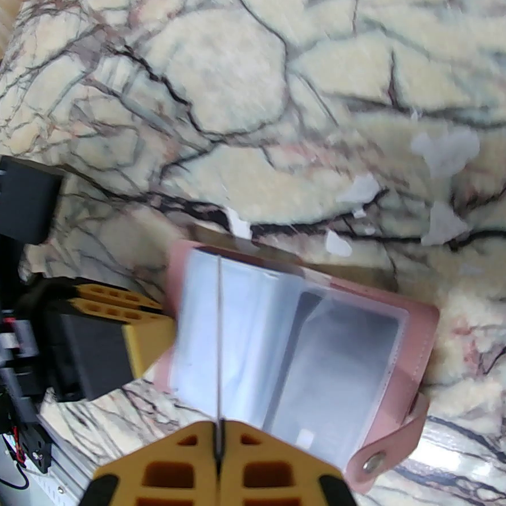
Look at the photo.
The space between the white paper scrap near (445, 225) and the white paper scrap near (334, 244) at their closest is 4 centimetres.
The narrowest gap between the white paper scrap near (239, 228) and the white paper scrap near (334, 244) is 5 centimetres.
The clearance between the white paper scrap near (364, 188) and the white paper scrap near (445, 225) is 3 centimetres.
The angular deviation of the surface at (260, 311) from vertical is 89°.
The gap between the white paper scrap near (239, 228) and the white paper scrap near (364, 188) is 5 centimetres.
